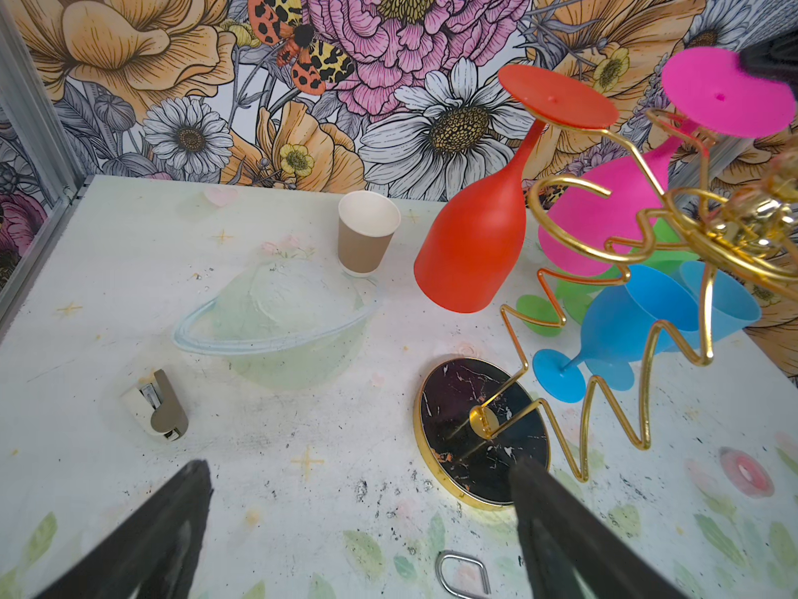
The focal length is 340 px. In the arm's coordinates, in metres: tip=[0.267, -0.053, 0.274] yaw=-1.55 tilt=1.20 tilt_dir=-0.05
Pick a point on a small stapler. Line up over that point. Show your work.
Small stapler: at (150, 400)
Spot straight below the gripper: (304, 571)
Offset right in the image ≈ -0.162 m
Offset up in the image ≈ 0.120 m
Image right, in the arm's axes = (cos(yaw), sin(yaw)) = (cos(-1.55), sin(-1.55)) = (0.021, -1.000)
Image up, in the arm's axes = (-sin(yaw), cos(yaw)) = (1.000, 0.021)
Move = offset right × image right + offset up × image up = -0.162 × (0.021, -1.000) + 0.120 × (1.000, 0.021) = (0.117, 0.165) m
New position = tip + move = (0.267, -0.053) + (0.117, 0.165) = (0.384, 0.112) m
Distance to move = √(0.117² + 0.165²) = 0.202 m
Lined up before moving (within 0.02 m)? 0.202 ≥ 0.02, so no
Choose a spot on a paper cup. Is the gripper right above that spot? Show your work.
Paper cup: at (369, 215)
Spot straight below the gripper: (304, 571)
Offset right in the image ≈ 0.050 m
Offset up in the image ≈ 0.362 m
Image right, in the arm's axes = (cos(yaw), sin(yaw)) = (cos(-1.55), sin(-1.55)) = (0.021, -1.000)
Image up, in the arm's axes = (-sin(yaw), cos(yaw)) = (1.000, 0.021)
Move = offset right × image right + offset up × image up = 0.050 × (0.021, -1.000) + 0.362 × (1.000, 0.021) = (0.363, -0.042) m
New position = tip + move = (0.267, -0.053) + (0.363, -0.042) = (0.630, -0.095) m
Distance to move = √(0.363² + (-0.042)²) = 0.365 m
Lined up (within 0.02 m)? 0.365 ≥ 0.02, so no
